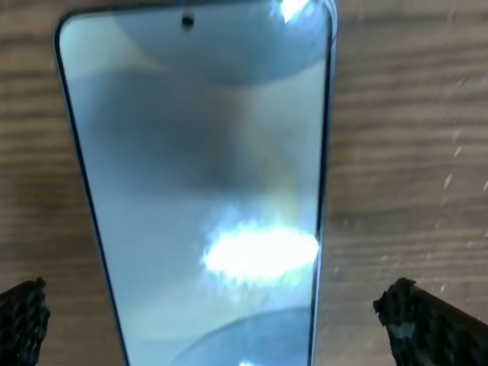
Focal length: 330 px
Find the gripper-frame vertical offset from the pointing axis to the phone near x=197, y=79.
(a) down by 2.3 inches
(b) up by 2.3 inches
b
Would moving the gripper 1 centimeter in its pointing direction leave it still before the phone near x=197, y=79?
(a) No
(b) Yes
b
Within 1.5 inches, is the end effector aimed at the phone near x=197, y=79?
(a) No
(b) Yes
a
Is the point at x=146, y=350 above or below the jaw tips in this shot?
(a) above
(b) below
b
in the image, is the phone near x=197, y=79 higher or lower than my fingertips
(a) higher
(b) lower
a
